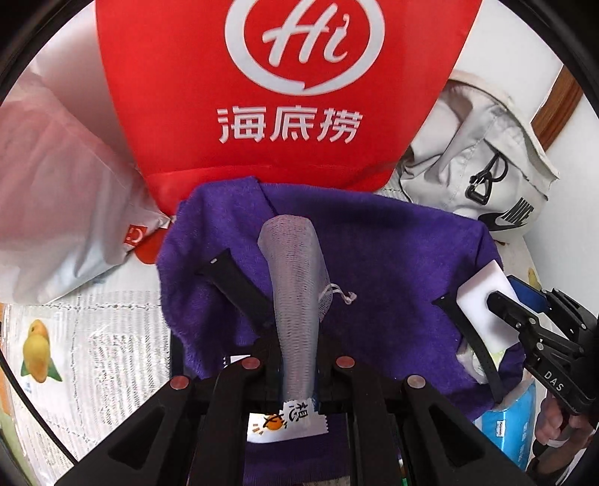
What depth does the camera see the red paper bag near (285,94) at? Roughly is fine. Reply in plain English.
The distance from the camera to the red paper bag near (285,94) comes out to 0.11 m.
So how far away from us is the purple towel near (393,262) in this picture? Roughly is fine. Reply in plain English.
The distance from the camera to the purple towel near (393,262) comes out to 0.20 m.
So how far is the black watch strap near (240,288) from the red paper bag near (285,94)? Roughly is fine. Reply in plain English.
Going straight from the black watch strap near (240,288) to the red paper bag near (285,94) covers 0.13 m.
The black watch strap near (240,288) — depth? Roughly is fine. Reply in plain English.
The range from the camera to the black watch strap near (240,288) is 0.16 m.
Please report the distance between the lens and point (159,412). Roughly is fine. Reply in plain English.
From where the picture was taken, point (159,412) is about 0.05 m away.
Checking: how far is point (453,129) from my camera right now? Roughly is fine. Reply in plain English.
By my estimate, point (453,129) is 0.15 m from the camera.
Out of point (177,385) and point (391,261), which one is the farther away? Reply in plain English.
In terms of distance to the camera, between point (177,385) and point (391,261) the larger belongs to point (391,261).
